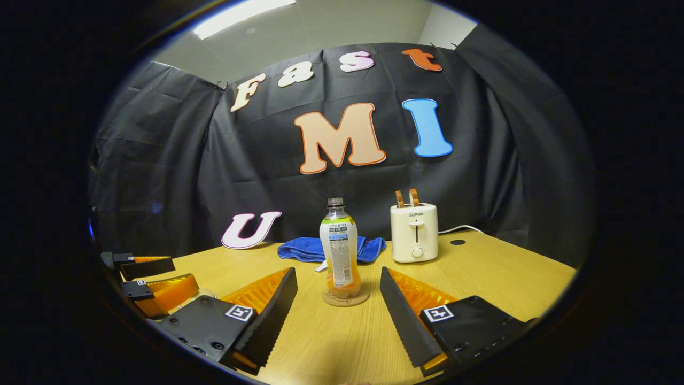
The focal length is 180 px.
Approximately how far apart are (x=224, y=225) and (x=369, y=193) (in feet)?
2.931

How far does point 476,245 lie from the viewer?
0.448 m

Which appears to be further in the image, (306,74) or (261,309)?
(306,74)

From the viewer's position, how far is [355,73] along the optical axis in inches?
27.24

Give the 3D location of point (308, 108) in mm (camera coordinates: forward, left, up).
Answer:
(756, 176, 513)

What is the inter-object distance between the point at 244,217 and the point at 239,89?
112.2 cm

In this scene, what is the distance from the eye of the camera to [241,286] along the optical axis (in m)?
0.329

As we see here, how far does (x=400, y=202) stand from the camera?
52.0cm

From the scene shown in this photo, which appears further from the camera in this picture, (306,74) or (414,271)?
(306,74)

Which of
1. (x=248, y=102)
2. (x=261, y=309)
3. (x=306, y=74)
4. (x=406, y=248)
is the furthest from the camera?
(x=248, y=102)

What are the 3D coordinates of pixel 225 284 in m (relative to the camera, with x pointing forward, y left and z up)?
(0.320, 0.315, -0.269)

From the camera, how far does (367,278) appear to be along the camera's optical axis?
38.6 centimetres

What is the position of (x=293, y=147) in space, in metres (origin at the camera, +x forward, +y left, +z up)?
(0.799, 0.249, 0.281)

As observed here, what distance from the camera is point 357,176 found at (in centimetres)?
74.0

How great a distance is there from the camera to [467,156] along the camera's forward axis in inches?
23.83

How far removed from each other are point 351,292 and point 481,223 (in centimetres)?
72.3

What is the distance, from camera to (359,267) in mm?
467

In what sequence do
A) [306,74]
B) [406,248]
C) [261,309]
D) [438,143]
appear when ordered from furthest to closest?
[306,74] → [438,143] → [406,248] → [261,309]

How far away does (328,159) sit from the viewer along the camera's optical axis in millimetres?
748

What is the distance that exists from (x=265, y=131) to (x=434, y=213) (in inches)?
37.06

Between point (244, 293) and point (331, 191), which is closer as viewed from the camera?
point (244, 293)

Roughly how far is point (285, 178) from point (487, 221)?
3.462 feet

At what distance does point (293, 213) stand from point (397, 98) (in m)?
0.852
